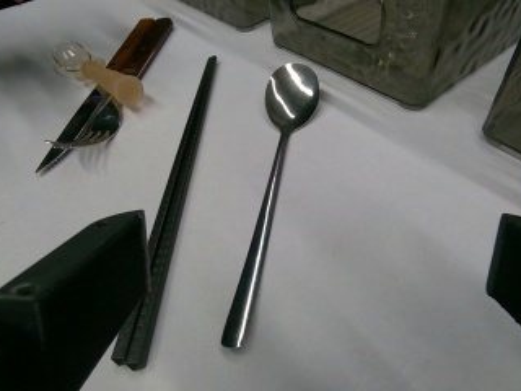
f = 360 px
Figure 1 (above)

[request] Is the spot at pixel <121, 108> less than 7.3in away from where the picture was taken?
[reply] Nope
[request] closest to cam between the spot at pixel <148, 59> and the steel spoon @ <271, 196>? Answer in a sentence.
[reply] The steel spoon @ <271, 196> is the nearer one.
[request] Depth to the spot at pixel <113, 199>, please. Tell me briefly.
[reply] 8in from the camera.
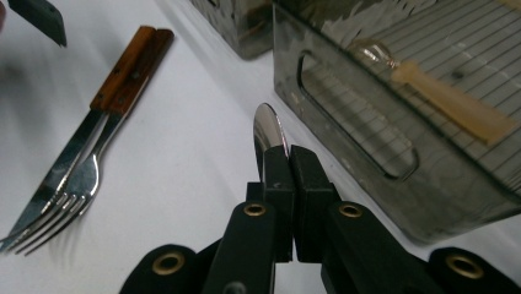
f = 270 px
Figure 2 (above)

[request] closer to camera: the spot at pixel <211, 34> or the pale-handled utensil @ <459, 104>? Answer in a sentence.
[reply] It looks like the pale-handled utensil @ <459, 104> is nearer.
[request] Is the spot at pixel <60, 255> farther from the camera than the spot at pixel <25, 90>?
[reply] Nope
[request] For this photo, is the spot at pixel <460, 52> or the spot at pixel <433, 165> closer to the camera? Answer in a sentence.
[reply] The spot at pixel <433, 165> is in front.
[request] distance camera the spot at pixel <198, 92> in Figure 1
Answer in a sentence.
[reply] That's 10in.
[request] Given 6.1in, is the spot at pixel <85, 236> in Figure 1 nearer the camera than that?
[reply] Yep
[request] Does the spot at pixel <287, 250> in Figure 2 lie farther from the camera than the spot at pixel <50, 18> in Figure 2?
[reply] Nope
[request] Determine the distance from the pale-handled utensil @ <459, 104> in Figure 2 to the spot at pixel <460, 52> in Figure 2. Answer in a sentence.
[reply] I'd say 3in.
